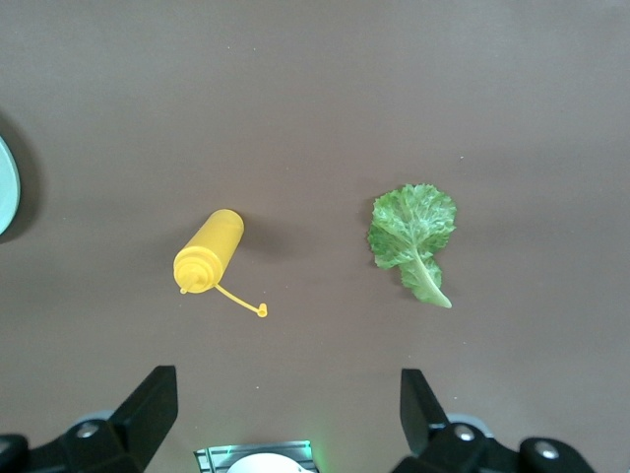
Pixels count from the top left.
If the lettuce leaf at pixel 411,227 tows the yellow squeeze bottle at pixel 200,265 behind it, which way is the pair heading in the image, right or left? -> right
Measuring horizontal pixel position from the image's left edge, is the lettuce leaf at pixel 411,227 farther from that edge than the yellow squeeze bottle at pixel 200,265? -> yes
